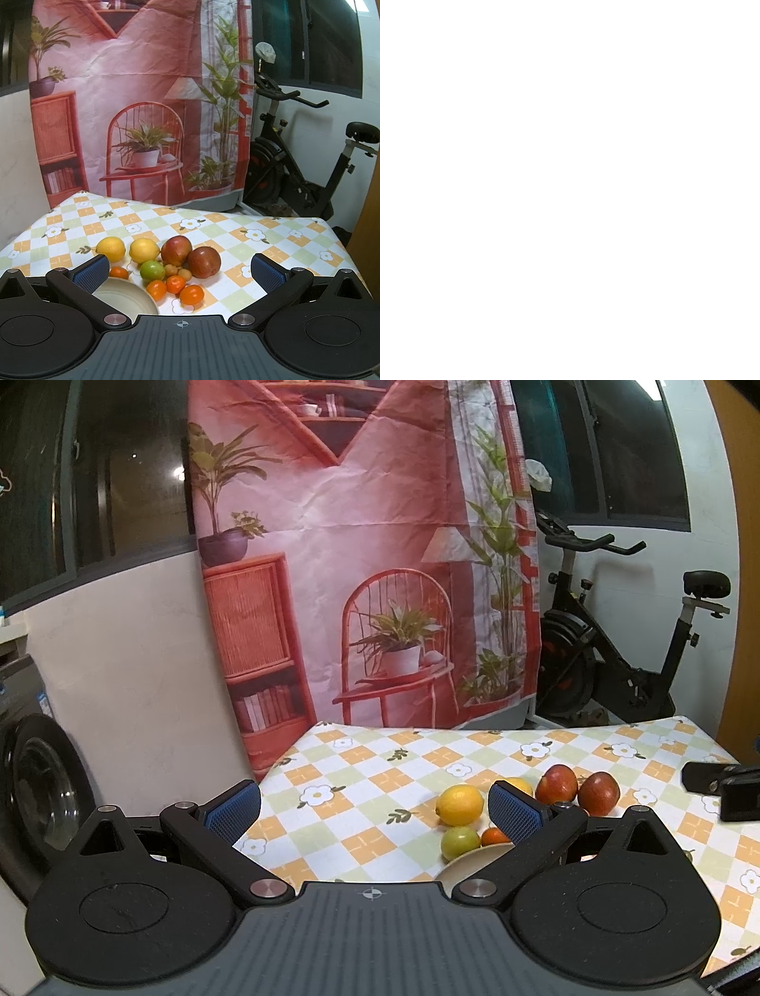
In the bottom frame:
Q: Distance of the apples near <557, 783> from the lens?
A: 42.4 cm
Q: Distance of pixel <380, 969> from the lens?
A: 4.1 cm
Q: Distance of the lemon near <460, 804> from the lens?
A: 43.2 cm
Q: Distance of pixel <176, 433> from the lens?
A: 88.3 cm
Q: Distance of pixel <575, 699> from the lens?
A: 140.6 cm
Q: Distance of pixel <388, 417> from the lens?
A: 82.7 cm
